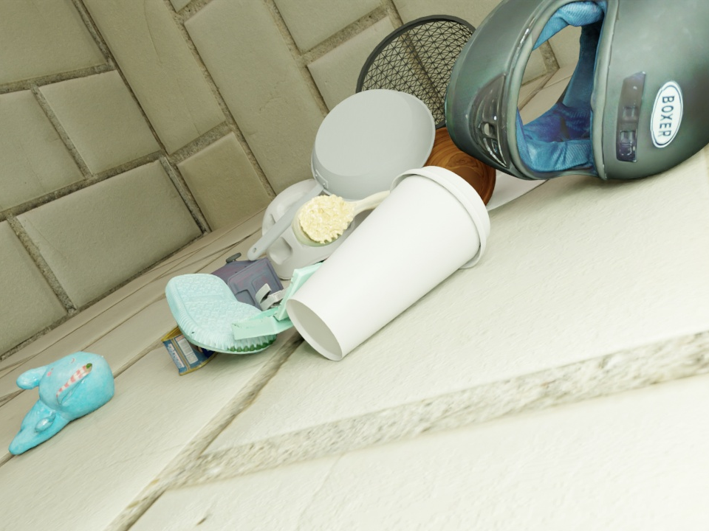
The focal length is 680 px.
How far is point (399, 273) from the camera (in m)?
0.664
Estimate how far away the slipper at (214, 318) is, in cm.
92.0
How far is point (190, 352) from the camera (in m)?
0.963
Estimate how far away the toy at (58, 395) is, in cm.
100.8
